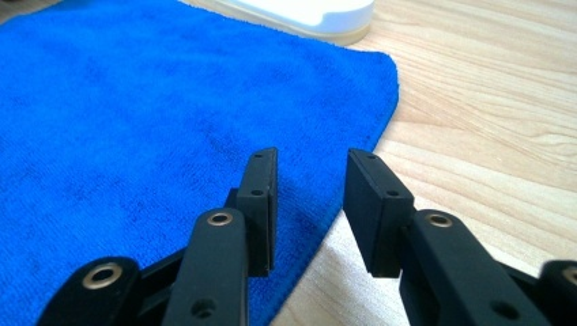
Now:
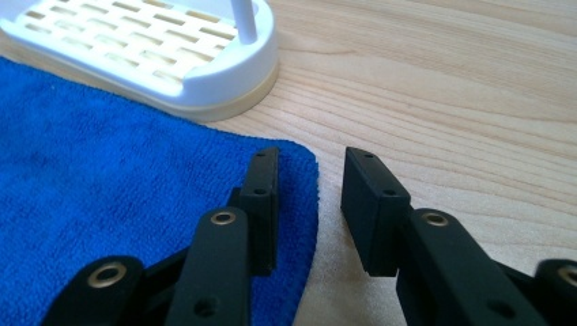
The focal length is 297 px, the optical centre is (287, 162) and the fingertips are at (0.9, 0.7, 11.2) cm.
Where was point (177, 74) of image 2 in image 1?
[314, 14]
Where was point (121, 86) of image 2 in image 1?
[272, 20]
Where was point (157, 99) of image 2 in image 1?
[298, 29]
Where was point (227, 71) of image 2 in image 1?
[350, 11]
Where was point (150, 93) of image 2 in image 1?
[295, 24]
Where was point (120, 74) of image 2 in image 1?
[274, 11]
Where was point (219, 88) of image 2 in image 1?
[341, 23]
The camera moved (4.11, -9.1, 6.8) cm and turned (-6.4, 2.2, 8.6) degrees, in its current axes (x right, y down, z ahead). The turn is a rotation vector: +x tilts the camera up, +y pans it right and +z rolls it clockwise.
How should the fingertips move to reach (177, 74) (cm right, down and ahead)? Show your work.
Match in image 1: (314, 14)
Lens distortion: small
Corrected for the turn = (314, 14) rotated by (6.4, -2.2, -8.6) degrees = (278, -31)
Shift in y = -31 - 74 = -105 px
Pixels from centre = -31 - 162 = -193 px
Depth = (focal length * move down - pixels from centre * move ahead) / shift = (297 * (-9.1) - (-193) * 6.8) / (-105) = (-2702.7 - (-1312.4)) / (-105) = -1390.3 / (-105) = 13.2 cm
Right of the camera = (x - centre x) * depth / focal length = (177 - 287) * 13.2 / 297 = -4.9 cm
Down from the camera = (y - centre y) * depth / focal length = (74 - 162) * 13.2 / 297 = -3.9 cm
From the fingertips = (right, down, depth) - fingertips = (-4.9, -3.9, 13.2) - (0.9, 0.7, 11.2) = (-5.8, -4.6, 2.0) cm
Is that point where the fingertips would close? no
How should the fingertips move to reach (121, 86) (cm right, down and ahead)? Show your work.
Match in image 1: (272, 20)
Lens distortion: small
Corrected for the turn = (272, 20) rotated by (6.4, -2.2, -8.6) degrees = (234, -19)
Shift in x = 234 - 121 = 113 px
Pixels from centre = 234 - 287 = -53 px
Depth = (focal length * move right - pixels from centre * move ahead) / shift = (297 * 4.11 - (-53) * 6.8) / 113 = (1220.67 - (-360.4)) / 113 = 1581.07 / 113 = 14.0 cm
Right of the camera = (x - centre x) * depth / focal length = (121 - 287) * 14.0 / 297 = -7.8 cm
Down from the camera = (y - centre y) * depth / focal length = (86 - 162) * 14.0 / 297 = -3.6 cm
From the fingertips = (right, down, depth) - fingertips = (-7.8, -3.6, 14.0) - (0.9, 0.7, 11.2) = (-8.7, -4.3, 2.8) cm
Is that point where the fingertips would close? no
